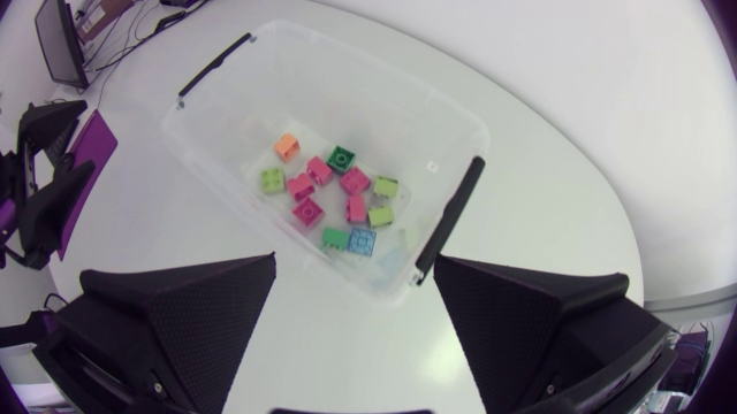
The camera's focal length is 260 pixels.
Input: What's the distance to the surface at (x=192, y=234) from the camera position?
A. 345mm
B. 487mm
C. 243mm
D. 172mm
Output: A.
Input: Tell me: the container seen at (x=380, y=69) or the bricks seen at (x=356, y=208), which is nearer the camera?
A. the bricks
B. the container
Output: B.
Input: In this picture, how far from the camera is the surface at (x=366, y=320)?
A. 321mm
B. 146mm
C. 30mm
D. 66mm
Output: A.
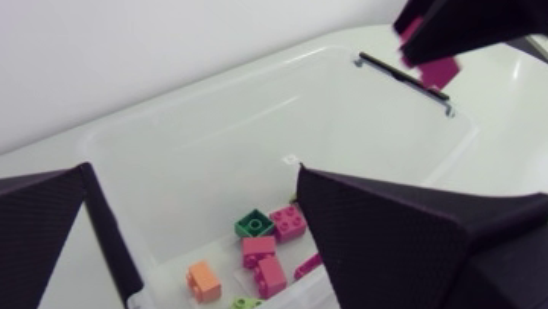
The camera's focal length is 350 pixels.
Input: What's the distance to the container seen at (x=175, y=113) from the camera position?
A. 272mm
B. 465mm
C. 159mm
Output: A.
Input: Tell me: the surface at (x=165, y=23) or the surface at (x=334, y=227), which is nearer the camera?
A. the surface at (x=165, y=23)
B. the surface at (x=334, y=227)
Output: B.
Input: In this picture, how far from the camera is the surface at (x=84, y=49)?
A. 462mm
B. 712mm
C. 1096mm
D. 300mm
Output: A.
